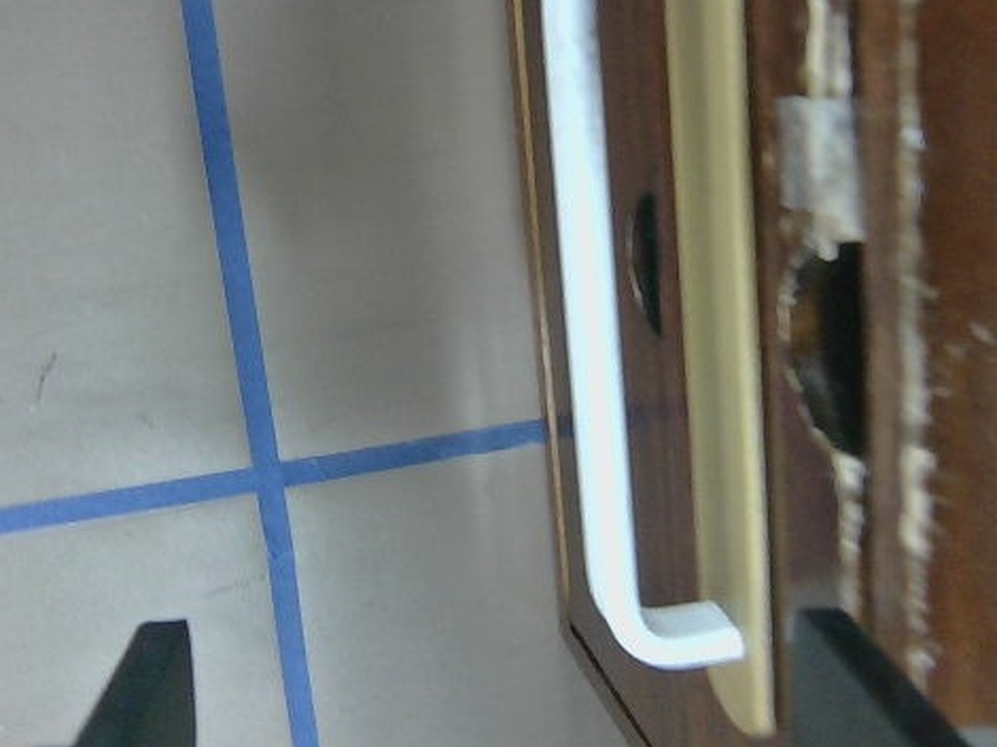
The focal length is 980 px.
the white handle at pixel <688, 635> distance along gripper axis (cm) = 5.2
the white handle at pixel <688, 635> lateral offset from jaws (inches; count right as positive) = 1.9
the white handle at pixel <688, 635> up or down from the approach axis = down
